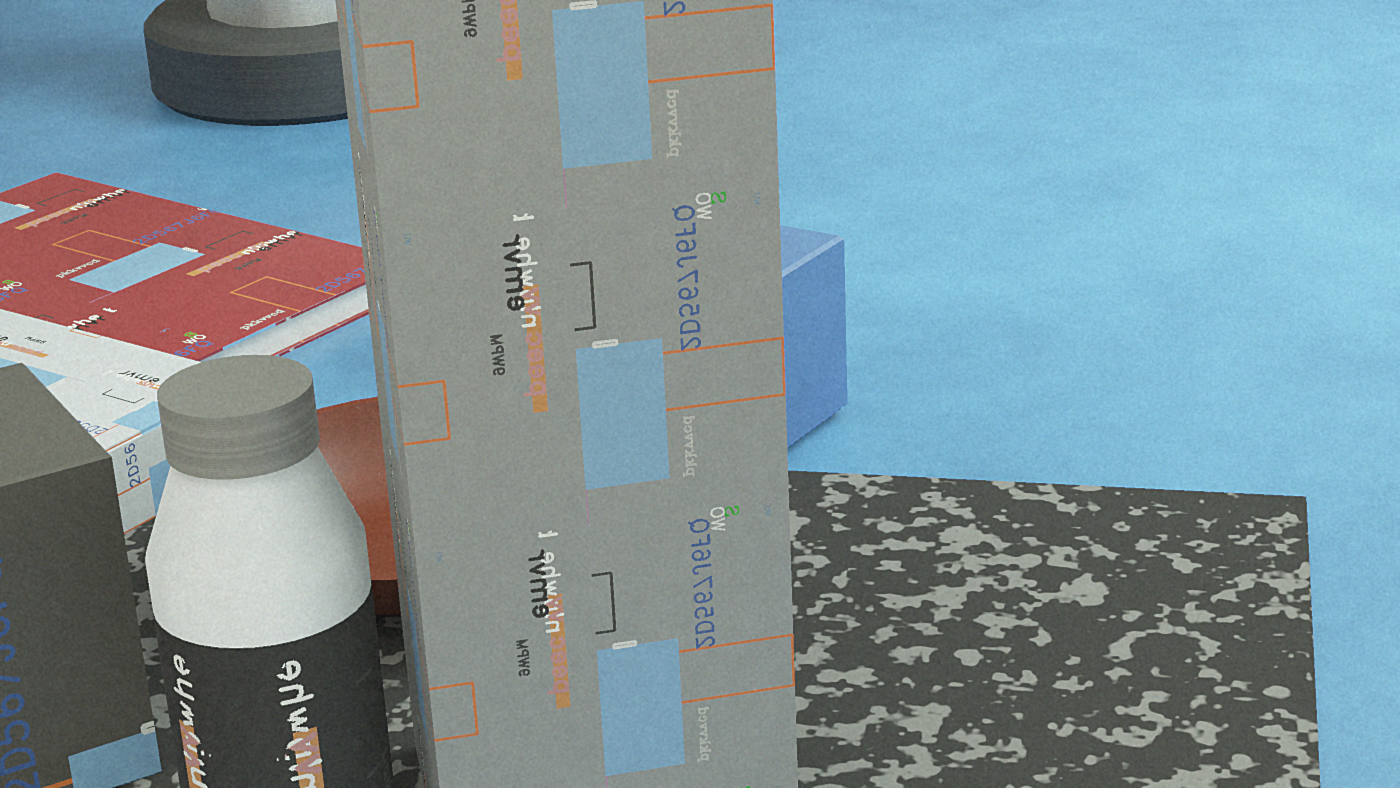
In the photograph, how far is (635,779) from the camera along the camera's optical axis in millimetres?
494

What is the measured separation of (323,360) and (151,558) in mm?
303

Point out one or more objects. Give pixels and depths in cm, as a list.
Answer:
- bottle [262,589]: 46.7 cm

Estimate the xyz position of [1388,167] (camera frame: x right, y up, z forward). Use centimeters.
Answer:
(25.5, 8.4, 90.1)

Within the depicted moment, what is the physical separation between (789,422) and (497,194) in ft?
0.878

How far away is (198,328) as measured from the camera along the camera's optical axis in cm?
77.6

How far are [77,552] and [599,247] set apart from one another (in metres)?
0.154

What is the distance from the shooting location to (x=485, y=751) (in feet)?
1.586

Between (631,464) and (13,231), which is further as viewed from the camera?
(13,231)

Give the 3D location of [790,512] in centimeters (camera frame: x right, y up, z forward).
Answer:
(2.5, -3.2, 66.2)

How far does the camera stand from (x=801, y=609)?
0.613 meters

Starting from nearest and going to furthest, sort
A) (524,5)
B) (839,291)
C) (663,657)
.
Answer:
(524,5), (663,657), (839,291)

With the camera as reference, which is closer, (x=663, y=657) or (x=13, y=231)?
(x=663, y=657)

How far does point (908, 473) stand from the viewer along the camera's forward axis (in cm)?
68.5

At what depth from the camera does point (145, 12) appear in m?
1.183

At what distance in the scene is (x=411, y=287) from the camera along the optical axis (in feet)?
1.449

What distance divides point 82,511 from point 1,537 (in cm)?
1.8

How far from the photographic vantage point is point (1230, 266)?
2.682 ft
